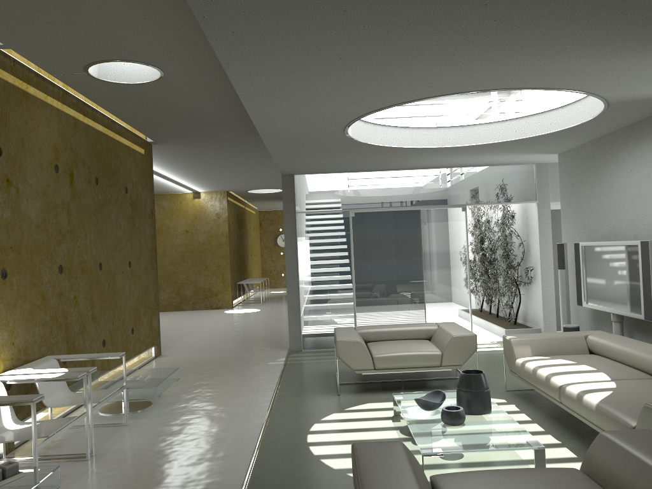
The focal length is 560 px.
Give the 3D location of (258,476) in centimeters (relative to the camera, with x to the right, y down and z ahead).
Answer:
(-46, 158, 385)

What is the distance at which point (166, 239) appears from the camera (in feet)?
51.7

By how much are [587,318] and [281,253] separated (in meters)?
17.4

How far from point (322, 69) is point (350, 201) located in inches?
197

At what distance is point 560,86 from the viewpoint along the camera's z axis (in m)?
4.37

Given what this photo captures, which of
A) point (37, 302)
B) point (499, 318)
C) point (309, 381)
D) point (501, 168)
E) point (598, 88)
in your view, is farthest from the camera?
point (499, 318)

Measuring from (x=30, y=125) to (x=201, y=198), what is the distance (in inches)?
420

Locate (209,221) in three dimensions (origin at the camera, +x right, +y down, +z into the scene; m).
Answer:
(-3.24, -0.63, 15.77)

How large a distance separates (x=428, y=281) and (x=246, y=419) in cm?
424

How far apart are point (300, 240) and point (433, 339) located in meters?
2.94

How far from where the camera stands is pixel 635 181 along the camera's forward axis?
5953 millimetres

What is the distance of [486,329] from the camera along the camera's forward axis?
9.79 meters

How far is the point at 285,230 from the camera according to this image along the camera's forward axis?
28.3 feet

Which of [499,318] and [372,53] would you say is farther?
[499,318]

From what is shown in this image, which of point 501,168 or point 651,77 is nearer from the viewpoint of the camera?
point 651,77

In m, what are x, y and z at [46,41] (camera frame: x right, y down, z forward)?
(-2.25, -1.63, 4.53)

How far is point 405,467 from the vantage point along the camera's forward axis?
2.41 metres

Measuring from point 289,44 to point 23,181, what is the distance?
3071 mm

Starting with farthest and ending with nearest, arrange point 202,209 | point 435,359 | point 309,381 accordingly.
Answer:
point 202,209 > point 309,381 > point 435,359

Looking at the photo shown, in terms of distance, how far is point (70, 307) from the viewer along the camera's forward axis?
578cm

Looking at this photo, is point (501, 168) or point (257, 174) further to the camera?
point (257, 174)

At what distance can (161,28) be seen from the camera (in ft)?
14.4

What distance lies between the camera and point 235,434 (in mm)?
4766
